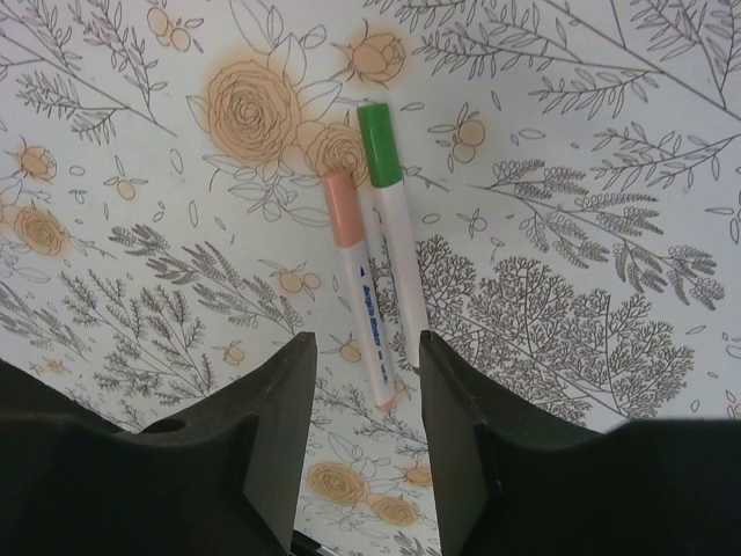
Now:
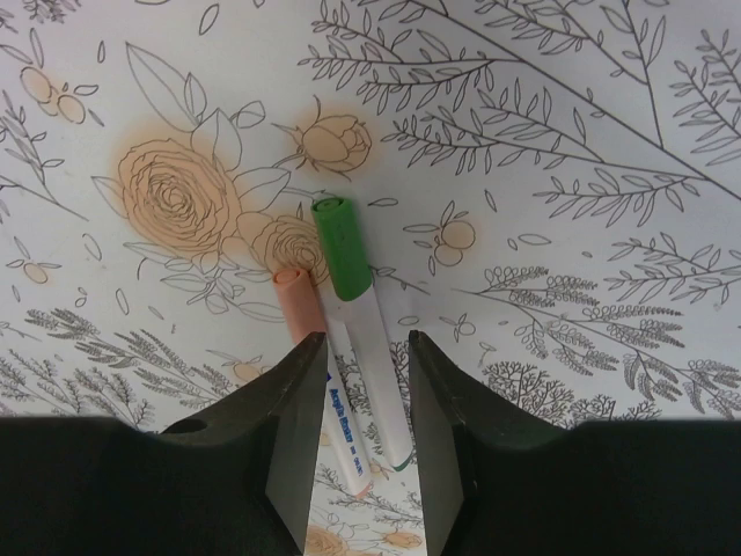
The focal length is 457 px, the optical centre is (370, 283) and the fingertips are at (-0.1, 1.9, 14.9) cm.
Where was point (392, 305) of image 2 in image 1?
[418, 203]
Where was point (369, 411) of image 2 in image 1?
[396, 319]
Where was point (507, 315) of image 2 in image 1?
[513, 209]
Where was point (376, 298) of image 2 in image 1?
[405, 197]
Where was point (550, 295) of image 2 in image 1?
[547, 187]
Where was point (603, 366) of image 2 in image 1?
[597, 257]
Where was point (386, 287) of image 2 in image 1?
[413, 186]
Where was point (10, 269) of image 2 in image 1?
[106, 187]
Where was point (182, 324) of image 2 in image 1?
[240, 234]
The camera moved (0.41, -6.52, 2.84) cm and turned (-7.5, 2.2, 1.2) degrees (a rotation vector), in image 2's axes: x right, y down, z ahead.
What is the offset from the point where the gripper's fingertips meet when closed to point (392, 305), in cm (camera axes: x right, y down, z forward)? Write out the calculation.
In image 1: (418, 203)
Lens distortion: small
With the camera's turn undone = (418, 203) rotated by (7.5, -2.2, -1.2) degrees = (399, 139)
Disparity in y = 139 - 305 = -166 px
Pixels from centre = 139 - 283 = -144 px
Depth = (focal length · move down - pixels from centre · move ahead) / disparity = (457 · (-6.52) - (-144) · 2.84) / (-166) = (-2979.64 - (-408.96)) / (-166) = -2570.68 / (-166) = 15.5 cm
Right of the camera = (x - centre x) · depth / focal length = (392 - 370) · 15.5 / 457 = 0.7 cm
Down from the camera = (y - centre y) · depth / focal length = (305 - 283) · 15.5 / 457 = 0.7 cm
Offset = (right, down, depth) - fingertips = (0.7, 0.7, 15.5) - (-0.1, 1.9, 14.9) = (0.8, -1.2, 0.6) cm
Would the fingertips close on that exact spot? maybe
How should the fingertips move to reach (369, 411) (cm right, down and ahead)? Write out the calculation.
In image 1: (396, 319)
Lens distortion: small
With the camera's turn undone = (396, 319) rotated by (7.5, -2.2, -1.2) degrees = (378, 259)
Disparity in y = 259 - 411 = -152 px
Pixels from centre = 259 - 283 = -24 px
Depth = (focal length · move down - pixels from centre · move ahead) / disparity = (457 · (-6.52) - (-24) · 2.84) / (-152) = (-2979.64 - (-68.16)) / (-152) = -2911.48 / (-152) = 19.2 cm
Right of the camera = (x - centre x) · depth / focal length = (369 - 370) · 19.2 / 457 = 0.0 cm
Down from the camera = (y - centre y) · depth / focal length = (411 - 283) · 19.2 / 457 = 5.4 cm
Offset = (right, down, depth) - fingertips = (0.0, 5.4, 19.2) - (-0.1, 1.9, 14.9) = (0.1, 3.5, 4.3) cm
Would the fingertips close on that exact spot? no
